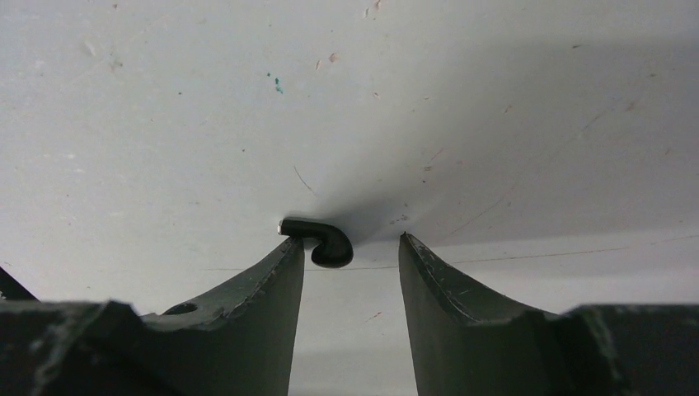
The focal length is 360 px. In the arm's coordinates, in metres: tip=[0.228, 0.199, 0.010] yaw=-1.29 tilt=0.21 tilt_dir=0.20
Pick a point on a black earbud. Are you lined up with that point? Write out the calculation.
Black earbud: pixel (333, 253)
Spot straight below the gripper: (351, 240)
Error right in the picture ≈ -0.007 m
Error up in the picture ≈ -0.006 m
Picture right, in the arm's axes = (cos(yaw), sin(yaw)) = (cos(-1.29), sin(-1.29)) = (0.277, -0.961)
Picture up, in the arm's axes = (-sin(yaw), cos(yaw)) = (0.961, 0.277)
Move = error right * picture right + error up * picture up = -0.007 * (0.277, -0.961) + (-0.006) * (0.961, 0.277) = (-0.008, 0.005) m
New position = tip + move = (0.228, 0.199) + (-0.008, 0.005) = (0.220, 0.204) m
Distance to move = sqrt((-0.008)^2 + 0.005^2) = 0.009 m
Lined up (within 0.02 m)? 0.009 < 0.02, so yes
